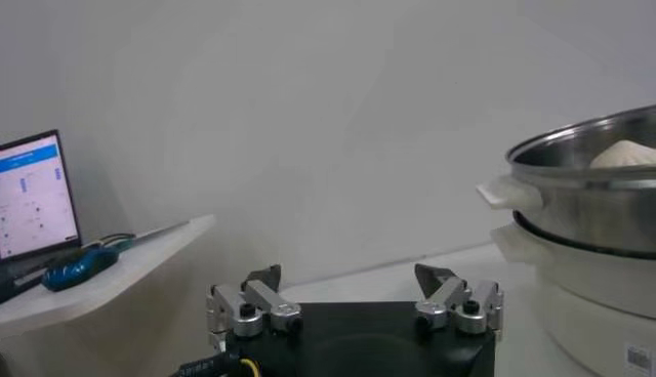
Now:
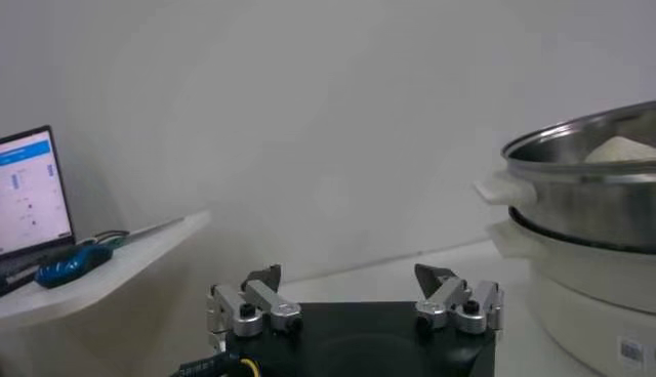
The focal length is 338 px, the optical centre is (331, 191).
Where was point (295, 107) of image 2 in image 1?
[299, 110]
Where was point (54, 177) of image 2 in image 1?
[61, 181]
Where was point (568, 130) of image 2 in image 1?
[575, 133]
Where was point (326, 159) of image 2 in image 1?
[330, 162]
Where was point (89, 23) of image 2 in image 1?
[96, 28]
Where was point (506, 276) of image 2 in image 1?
[512, 280]
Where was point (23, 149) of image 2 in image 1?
[31, 152]
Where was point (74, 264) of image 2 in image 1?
[80, 268]
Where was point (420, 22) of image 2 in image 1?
[424, 25]
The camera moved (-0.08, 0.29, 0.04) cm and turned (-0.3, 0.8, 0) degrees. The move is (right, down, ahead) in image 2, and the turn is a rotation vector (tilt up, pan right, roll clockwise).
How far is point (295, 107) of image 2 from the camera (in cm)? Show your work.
Same point in image 1: (299, 110)
Lens distortion: small
With the camera's turn undone = (299, 110) rotated by (0.3, -0.8, 0) degrees = (294, 108)
Shift in x = 294 - 295 = -1 px, too small to triangulate
Depth by eye ≈ 66.0 cm
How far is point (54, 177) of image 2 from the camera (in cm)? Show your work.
Same point in image 1: (61, 181)
Lens distortion: small
With the camera's turn undone = (61, 181) rotated by (0.3, -0.8, 0) degrees = (53, 179)
Shift in y = 179 - 177 = 2 px, too small to triangulate
Depth by eye ≈ 64.0 cm
